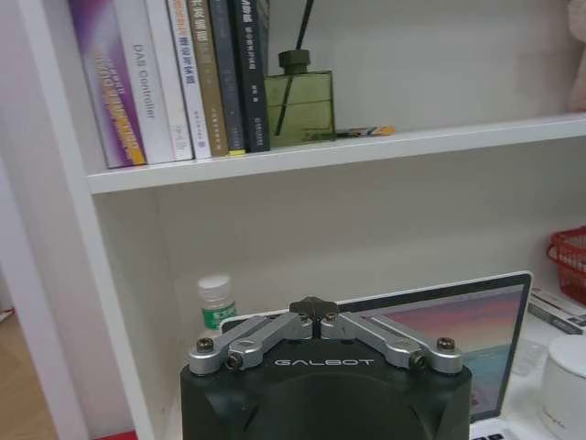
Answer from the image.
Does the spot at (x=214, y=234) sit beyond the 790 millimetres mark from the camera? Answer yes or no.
no
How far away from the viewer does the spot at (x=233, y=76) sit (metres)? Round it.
0.39 metres
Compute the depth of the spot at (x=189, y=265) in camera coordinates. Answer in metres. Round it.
0.63 metres
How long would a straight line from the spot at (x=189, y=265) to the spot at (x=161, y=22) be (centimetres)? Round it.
39 centimetres
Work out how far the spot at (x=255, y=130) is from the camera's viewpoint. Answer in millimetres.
406 millimetres
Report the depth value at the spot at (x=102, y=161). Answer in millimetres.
391 millimetres
